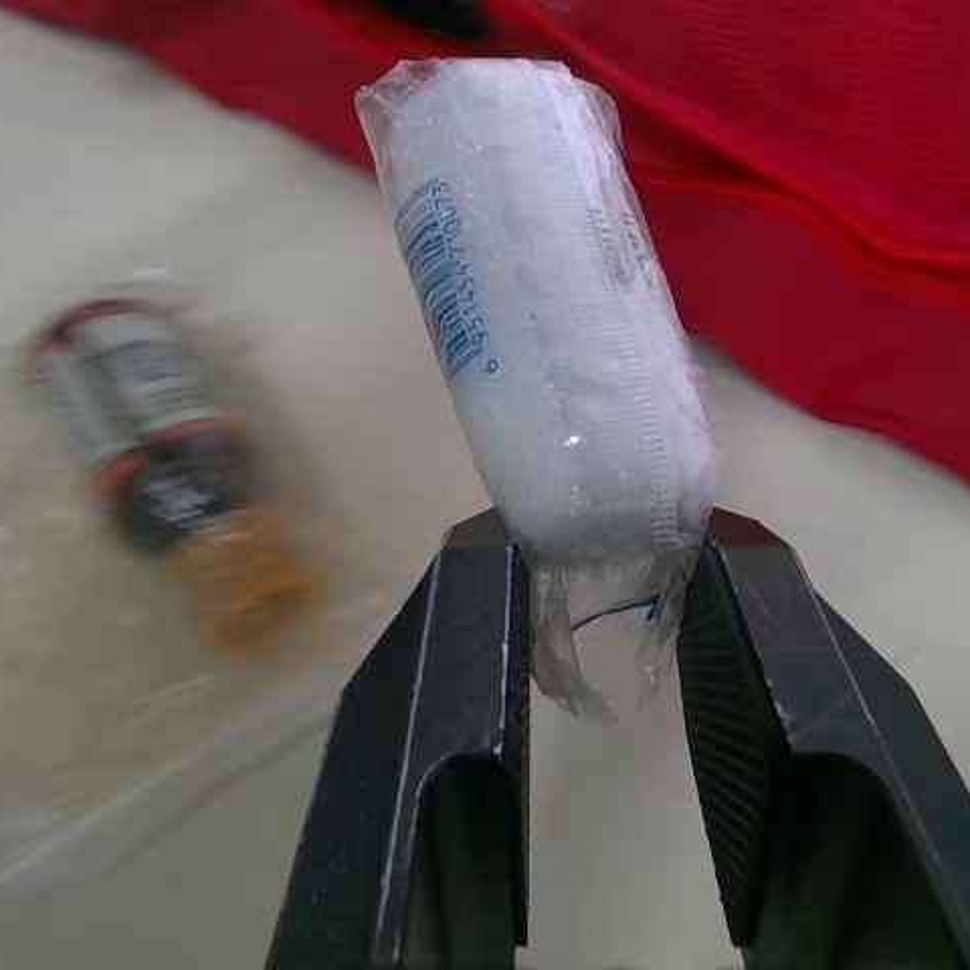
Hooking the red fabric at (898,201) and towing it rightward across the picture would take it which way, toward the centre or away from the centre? away from the centre
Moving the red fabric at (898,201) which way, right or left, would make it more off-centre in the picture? right
